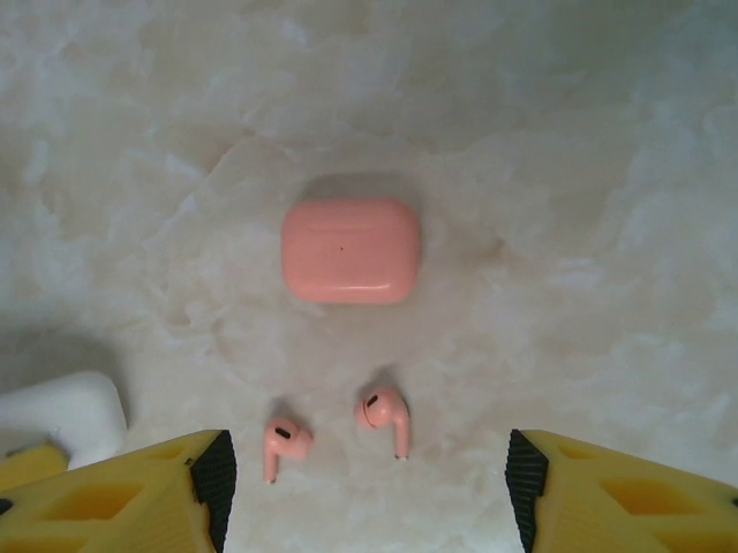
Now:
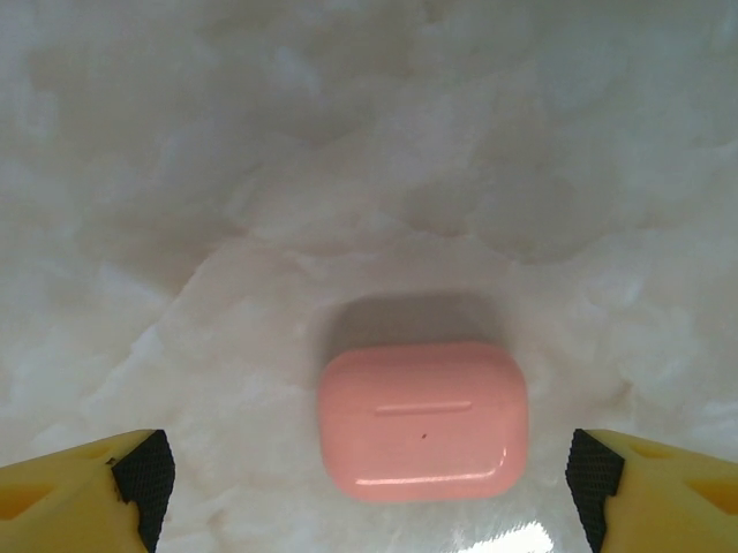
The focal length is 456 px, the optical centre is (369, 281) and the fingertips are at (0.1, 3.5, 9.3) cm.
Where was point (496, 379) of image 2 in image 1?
[394, 215]
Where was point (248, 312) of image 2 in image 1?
[250, 184]
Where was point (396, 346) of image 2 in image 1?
[335, 200]
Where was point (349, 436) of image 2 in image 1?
[294, 248]
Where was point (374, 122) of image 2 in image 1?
[338, 63]
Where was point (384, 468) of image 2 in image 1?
[314, 272]
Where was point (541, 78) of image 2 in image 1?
[447, 30]
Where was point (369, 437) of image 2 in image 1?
[306, 249]
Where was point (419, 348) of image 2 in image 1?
[348, 199]
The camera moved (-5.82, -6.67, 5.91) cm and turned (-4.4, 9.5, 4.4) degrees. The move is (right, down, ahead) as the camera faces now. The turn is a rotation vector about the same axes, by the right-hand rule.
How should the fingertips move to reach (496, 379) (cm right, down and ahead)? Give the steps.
Match in image 1: (394, 215)
Lens distortion: small
Without the rotation = (394, 215) rotated by (4.4, -9.5, -4.4) degrees = (311, 179)
Parallax in y = 179 - 379 = -200 px
Pixels from centre = 179 - 281 = -102 px
Depth = (focal length * move down - pixels from centre * move ahead) / parallax = (456 * (-6.67) - (-102) * 5.91) / (-200) = (-3041.52 - (-602.82)) / (-200) = -2438.7 / (-200) = 12.2 cm
Right of the camera = (x - centre x) * depth / focal length = (496 - 369) * 12.2 / 456 = 3.4 cm
Down from the camera = (y - centre y) * depth / focal length = (379 - 281) * 12.2 / 456 = 2.6 cm
Offset = (right, down, depth) - fingertips = (3.4, 2.6, 12.2) - (0.1, 3.5, 9.3) = (3.3, -0.9, 2.9) cm
Between the fingers? no
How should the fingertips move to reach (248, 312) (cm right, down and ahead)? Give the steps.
Match in image 1: (250, 184)
Lens distortion: small
Without the rotation = (250, 184) rotated by (4.4, -9.5, -4.4) degrees = (152, 153)
Parallax in y = 153 - 312 = -159 px
Pixels from centre = 153 - 281 = -128 px
Depth = (focal length * move down - pixels from centre * move ahead) / parallax = (456 * (-6.67) - (-128) * 5.91) / (-159) = (-3041.52 - (-756.48)) / (-159) = -2285.04 / (-159) = 14.4 cm
Right of the camera = (x - centre x) * depth / focal length = (248 - 369) * 14.4 / 456 = -3.8 cm
Down from the camera = (y - centre y) * depth / focal length = (312 - 281) * 14.4 / 456 = 1.0 cm
Offset = (right, down, depth) - fingertips = (-3.8, 1.0, 14.4) - (0.1, 3.5, 9.3) = (-3.9, -2.5, 5.1) cm
Between the fingers? no
